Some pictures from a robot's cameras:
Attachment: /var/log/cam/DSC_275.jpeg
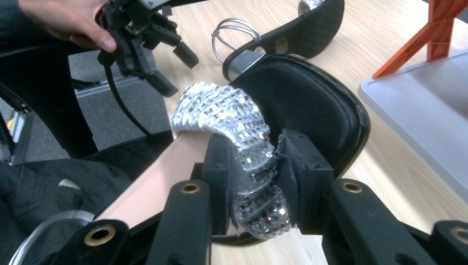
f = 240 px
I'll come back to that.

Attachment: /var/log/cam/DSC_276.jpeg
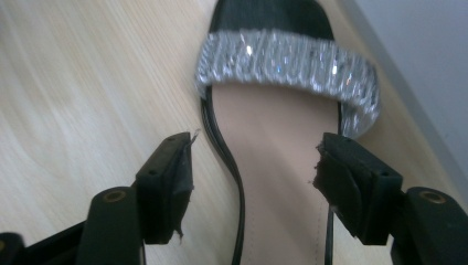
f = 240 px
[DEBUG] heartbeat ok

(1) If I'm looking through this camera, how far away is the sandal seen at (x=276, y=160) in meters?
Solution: 0.155m.
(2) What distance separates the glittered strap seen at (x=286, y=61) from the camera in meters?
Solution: 0.132m.
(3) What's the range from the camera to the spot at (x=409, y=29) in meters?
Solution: 0.156m.
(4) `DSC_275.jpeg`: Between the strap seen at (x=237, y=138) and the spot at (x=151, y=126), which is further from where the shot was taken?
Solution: The spot at (x=151, y=126).
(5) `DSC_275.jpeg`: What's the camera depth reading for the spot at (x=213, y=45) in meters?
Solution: 0.402m.
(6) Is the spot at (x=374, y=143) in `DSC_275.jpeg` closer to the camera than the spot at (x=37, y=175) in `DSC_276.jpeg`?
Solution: No.
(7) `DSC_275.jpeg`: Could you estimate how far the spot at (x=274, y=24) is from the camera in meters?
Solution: 0.475m.
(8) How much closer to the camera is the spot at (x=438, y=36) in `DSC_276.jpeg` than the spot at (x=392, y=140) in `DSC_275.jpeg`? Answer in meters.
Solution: 0.148m.
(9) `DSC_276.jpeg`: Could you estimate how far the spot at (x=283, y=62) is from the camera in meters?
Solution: 0.132m.
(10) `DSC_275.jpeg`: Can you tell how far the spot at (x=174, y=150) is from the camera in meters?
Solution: 0.159m.
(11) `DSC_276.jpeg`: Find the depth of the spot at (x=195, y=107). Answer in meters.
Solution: 0.158m.
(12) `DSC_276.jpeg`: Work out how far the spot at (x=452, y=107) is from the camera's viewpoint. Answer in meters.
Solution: 0.155m.
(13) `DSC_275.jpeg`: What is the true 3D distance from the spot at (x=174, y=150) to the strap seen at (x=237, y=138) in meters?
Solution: 0.071m.
